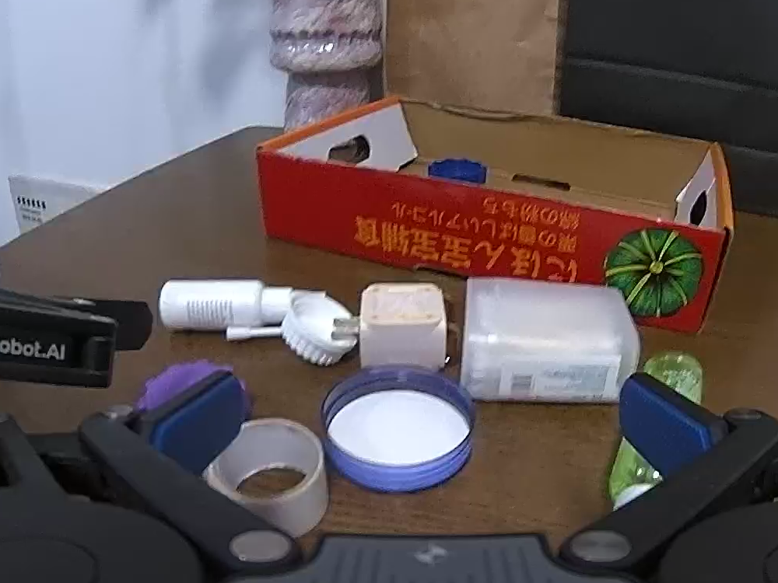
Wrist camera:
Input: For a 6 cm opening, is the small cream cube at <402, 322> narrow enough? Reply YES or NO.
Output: YES
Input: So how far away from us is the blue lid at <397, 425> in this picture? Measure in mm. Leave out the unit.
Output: 254
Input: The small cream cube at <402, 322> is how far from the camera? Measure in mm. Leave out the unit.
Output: 285
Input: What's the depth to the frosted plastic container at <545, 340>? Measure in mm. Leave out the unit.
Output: 262
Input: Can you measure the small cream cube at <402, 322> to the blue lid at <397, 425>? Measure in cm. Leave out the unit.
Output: 5.3
